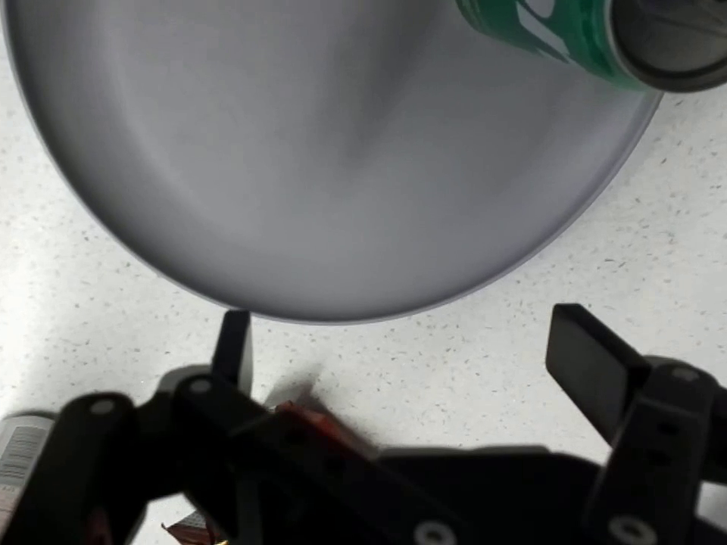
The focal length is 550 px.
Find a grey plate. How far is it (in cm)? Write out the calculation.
Position in the image: (330, 154)
Edges: (55, 160), (623, 160)
Size in the image = 623 − 55 = 568 px
Physical size ≈ 24.8 cm
Depth = focal length × physical size / size in the image = 550 × 24.8 / 568 = 24.0 cm
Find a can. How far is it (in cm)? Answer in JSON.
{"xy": [676, 46], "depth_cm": 13.4}
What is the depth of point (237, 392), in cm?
11.0
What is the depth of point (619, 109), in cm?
24.1
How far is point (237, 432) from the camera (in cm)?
9.5
